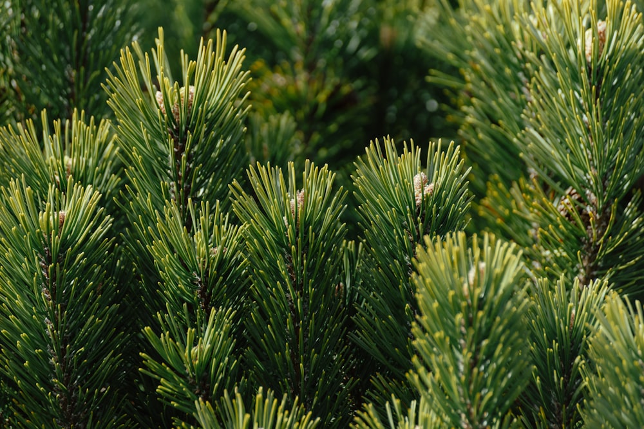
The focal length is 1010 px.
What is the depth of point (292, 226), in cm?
59.9
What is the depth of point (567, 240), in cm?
69.0
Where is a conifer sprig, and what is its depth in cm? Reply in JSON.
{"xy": [394, 246], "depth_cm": 62.1}
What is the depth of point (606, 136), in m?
0.661
